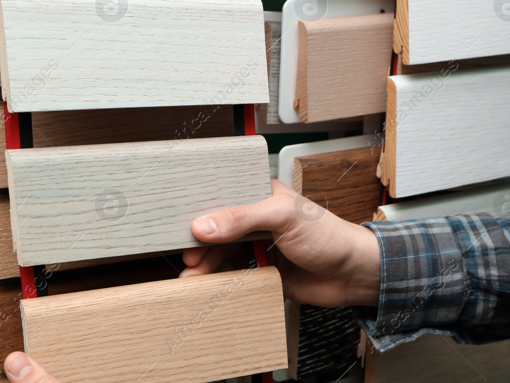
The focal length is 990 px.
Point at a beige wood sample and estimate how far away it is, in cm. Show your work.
Pixel: (130, 51)
Endpoints: (1, 48), (264, 51)
Apparent span = sqrt((264 - 1)^2 + (51 - 48)^2) = 263 px
Physical span ≈ 20.0 cm
Depth = focal length * physical span / apparent span = 990 * 20.0 / 263 = 75.3 cm
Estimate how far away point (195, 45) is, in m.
0.78
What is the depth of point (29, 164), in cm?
73.1
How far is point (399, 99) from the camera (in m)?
0.93
